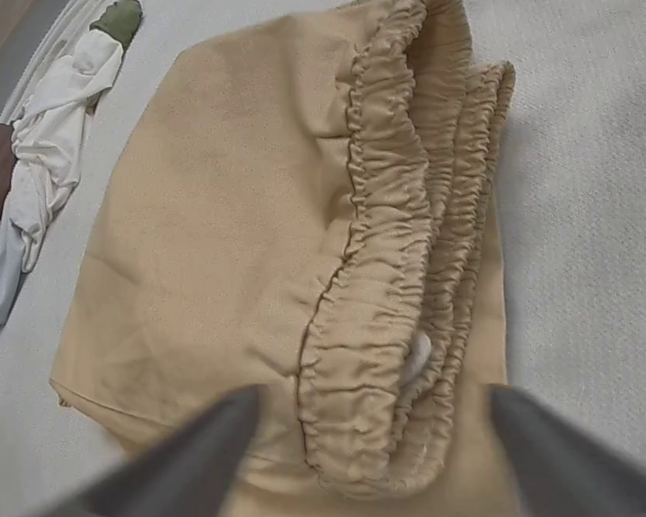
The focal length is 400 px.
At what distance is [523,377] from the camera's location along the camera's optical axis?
123 millimetres

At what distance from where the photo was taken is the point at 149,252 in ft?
0.575

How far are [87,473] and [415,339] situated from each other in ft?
0.842

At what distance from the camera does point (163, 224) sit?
187 millimetres

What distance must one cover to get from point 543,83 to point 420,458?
145mm

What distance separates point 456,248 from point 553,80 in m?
0.087

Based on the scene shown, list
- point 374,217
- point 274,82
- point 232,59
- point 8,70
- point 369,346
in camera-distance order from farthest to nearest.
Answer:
1. point 8,70
2. point 232,59
3. point 274,82
4. point 374,217
5. point 369,346

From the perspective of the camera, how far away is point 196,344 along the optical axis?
12.9cm

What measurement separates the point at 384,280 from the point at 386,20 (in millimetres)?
85

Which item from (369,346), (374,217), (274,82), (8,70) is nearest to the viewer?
(369,346)

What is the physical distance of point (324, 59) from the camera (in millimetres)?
154

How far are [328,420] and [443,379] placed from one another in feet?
0.117

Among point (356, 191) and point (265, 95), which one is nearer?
point (356, 191)

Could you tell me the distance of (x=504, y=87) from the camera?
13.3cm

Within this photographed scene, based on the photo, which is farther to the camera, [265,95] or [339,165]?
[265,95]

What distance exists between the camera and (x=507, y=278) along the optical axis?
134mm

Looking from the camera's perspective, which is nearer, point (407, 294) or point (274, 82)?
point (407, 294)

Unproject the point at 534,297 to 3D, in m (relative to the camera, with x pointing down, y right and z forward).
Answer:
(0.015, 0.071, 0.127)

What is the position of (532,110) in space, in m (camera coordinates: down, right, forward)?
(-0.057, 0.084, 0.141)

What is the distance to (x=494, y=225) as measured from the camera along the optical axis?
5.26 inches

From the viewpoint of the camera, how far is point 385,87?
4.68 inches

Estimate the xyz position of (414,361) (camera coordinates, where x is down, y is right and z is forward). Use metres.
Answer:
(0.028, 0.023, 0.106)

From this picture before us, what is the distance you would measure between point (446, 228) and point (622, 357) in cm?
7.0
